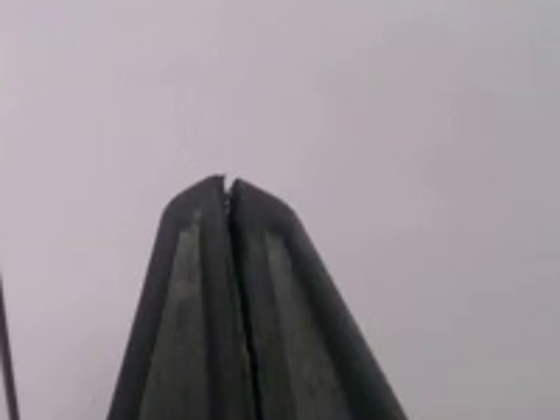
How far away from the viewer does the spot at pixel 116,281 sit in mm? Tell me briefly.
284 millimetres.

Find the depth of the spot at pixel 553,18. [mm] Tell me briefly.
Close to 253 millimetres.

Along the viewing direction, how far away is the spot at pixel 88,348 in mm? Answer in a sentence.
The depth is 301 millimetres.

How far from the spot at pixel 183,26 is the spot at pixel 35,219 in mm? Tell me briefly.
Somewhere around 75 millimetres.

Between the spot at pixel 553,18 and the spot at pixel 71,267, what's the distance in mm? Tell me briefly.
Roughly 153 millimetres in a straight line.

